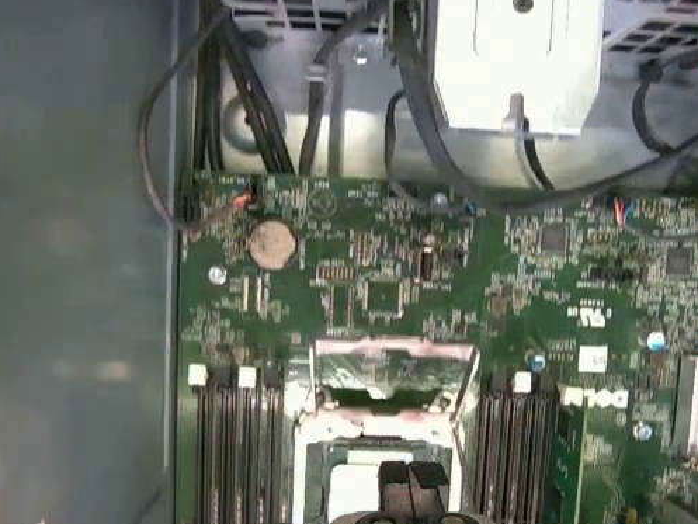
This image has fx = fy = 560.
How far apart, point to point, are the surface at x=181, y=18 and the load plate at x=392, y=374 (centimeters)?

Approx. 17.7 centimetres

Distance from camera: which is greater, the load plate at x=392, y=374 or the surface at x=429, y=70?

The load plate at x=392, y=374

Not the pixel distance, the real one: how far is the surface at x=282, y=215 from the surface at x=268, y=519 (centimeters)?

Approx. 13.8 centimetres

